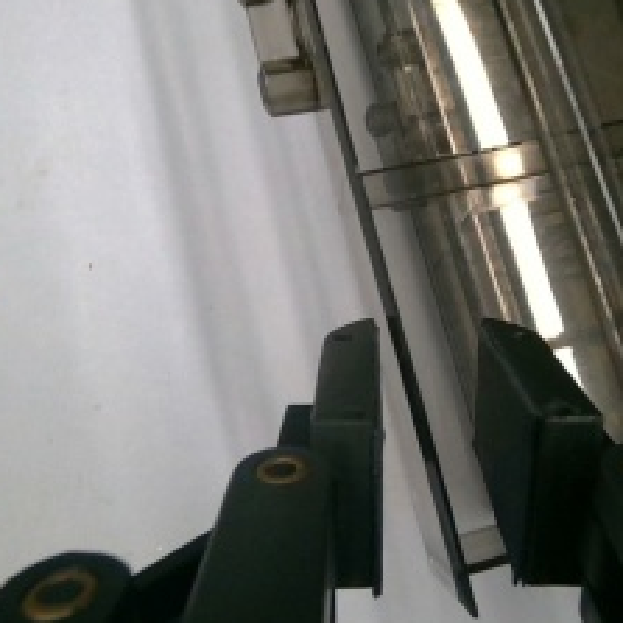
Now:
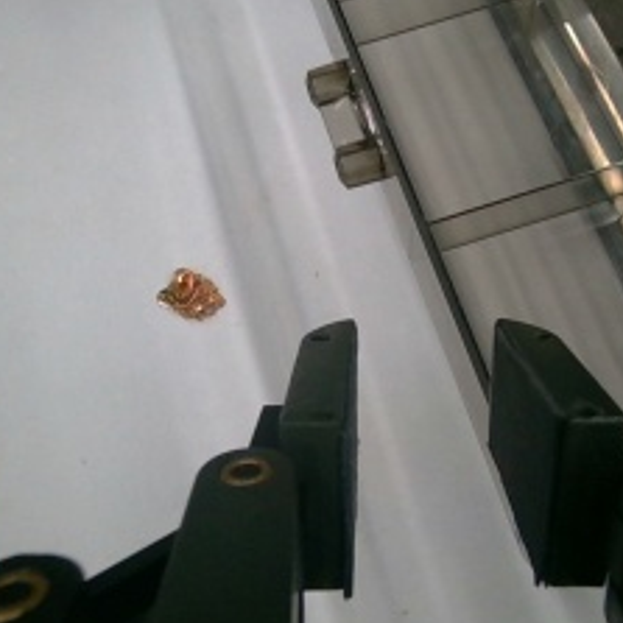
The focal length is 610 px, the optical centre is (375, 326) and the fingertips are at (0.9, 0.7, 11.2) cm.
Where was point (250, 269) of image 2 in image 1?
[18, 256]
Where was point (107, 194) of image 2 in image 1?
out of view
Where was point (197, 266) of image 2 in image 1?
out of view
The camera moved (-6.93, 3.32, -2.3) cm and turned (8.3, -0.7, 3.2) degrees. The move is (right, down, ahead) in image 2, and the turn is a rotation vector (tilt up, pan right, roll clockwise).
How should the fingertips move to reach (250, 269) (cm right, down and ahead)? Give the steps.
Same point in image 1: (18, 256)
Lens distortion: small
Corrected for the turn = (18, 256) rotated by (-8.3, 0.7, -3.2) degrees = (28, 364)
Shift in x = 28 - 250 = -222 px
Pixels from centre = 28 - 375 = -347 px
Depth = (focal length * move right - pixels from centre * move ahead) / shift = (610 * (-6.93) - (-347) * (-2.3)) / (-222) = (-4227.3 - 798.1) / (-222) = -5025.4 / (-222) = 22.6 cm
Right of the camera = (x - centre x) * depth / focal length = (250 - 375) * 22.6 / 610 = -4.6 cm
Down from the camera = (y - centre y) * depth / focal length = (269 - 326) * 22.6 / 610 = -2.1 cm
Offset = (right, down, depth) - fingertips = (-4.6, -2.1, 22.6) - (0.9, 0.7, 11.2) = (-5.5, -2.8, 11.4) cm
Is that point where the fingertips would close? no
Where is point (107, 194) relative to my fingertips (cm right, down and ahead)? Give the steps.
Same point in image 1: out of view, so can't triangulate
Estimated depth: about 22.9 cm
Right of the camera = (x - centre x) * depth / focal length = (107 - 375) * 22.9 / 610 = -10.1 cm
Down from the camera = (y - centre y) * depth / focal length = (194 - 326) * 22.9 / 610 = -5.0 cm
Offset = (right, down, depth) - fingertips = (-10.1, -5.0, 22.9) - (0.9, 0.7, 11.2) = (-11.0, -5.7, 11.7) cm
Is that point where the fingertips would close? no
